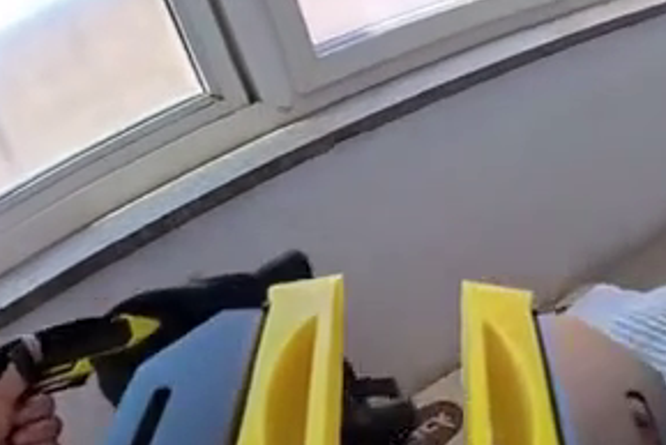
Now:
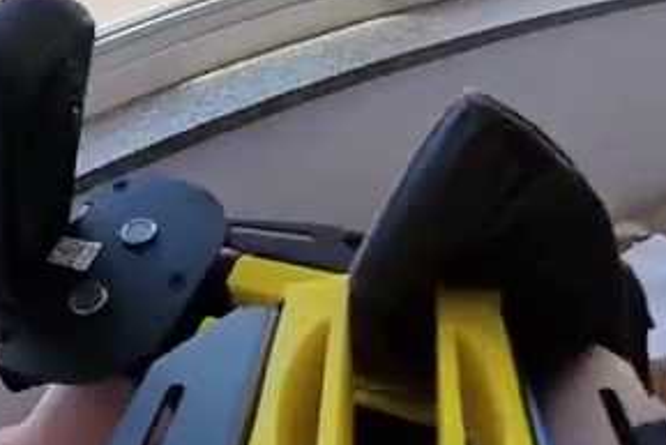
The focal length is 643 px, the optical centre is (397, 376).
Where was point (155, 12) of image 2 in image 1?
[56, 164]
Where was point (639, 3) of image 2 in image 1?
[540, 55]
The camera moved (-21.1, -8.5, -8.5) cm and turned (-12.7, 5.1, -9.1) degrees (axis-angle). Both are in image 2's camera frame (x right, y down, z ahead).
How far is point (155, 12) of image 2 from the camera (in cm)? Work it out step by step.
Same point in image 1: (56, 164)
Lens distortion: too large to triangulate
Depth by eye: about 100.0 cm
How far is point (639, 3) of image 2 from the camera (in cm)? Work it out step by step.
Same point in image 1: (540, 55)
Lens distortion: too large to triangulate
Depth by eye: about 116.2 cm
